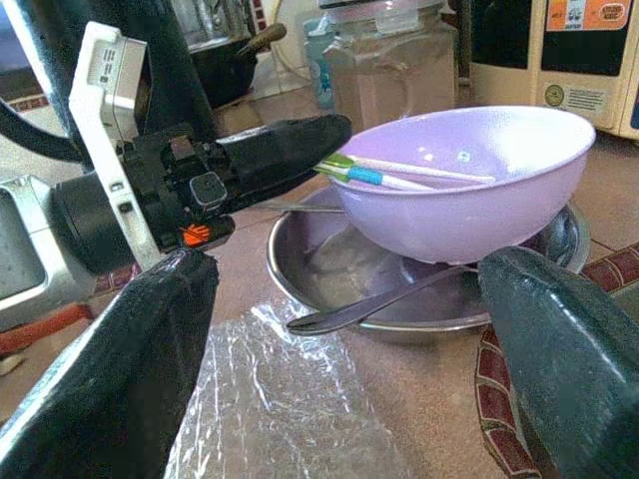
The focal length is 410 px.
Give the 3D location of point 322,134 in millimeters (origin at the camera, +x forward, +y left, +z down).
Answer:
(207, -2, -52)

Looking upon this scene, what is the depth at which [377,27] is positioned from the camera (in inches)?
14.21

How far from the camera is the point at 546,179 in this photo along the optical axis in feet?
0.569

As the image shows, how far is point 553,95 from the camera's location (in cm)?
35.1

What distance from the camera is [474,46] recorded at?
42.8 centimetres

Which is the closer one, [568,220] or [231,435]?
[231,435]

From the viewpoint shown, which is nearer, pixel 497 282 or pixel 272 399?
pixel 497 282

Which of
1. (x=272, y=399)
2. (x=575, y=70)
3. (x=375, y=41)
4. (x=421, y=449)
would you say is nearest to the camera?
(x=421, y=449)

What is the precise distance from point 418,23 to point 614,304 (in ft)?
1.185

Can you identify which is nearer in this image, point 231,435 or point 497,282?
point 497,282

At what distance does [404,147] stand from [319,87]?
40.4 centimetres

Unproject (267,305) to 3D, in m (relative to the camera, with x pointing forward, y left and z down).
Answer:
(0.251, 0.032, 0.045)

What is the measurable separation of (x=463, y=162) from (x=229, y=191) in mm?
168

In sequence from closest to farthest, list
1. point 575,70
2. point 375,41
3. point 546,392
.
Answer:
1. point 546,392
2. point 575,70
3. point 375,41

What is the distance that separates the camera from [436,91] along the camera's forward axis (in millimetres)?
396

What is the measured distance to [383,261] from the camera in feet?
0.875

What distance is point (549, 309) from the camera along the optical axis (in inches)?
2.73

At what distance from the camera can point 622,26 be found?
0.284 m

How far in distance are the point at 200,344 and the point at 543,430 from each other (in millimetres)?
69

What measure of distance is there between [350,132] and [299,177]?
39mm

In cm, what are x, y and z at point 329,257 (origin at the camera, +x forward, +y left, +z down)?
(28.1, -0.8, 1.6)

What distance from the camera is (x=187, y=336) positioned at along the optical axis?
7.7cm

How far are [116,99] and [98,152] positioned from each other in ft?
0.093
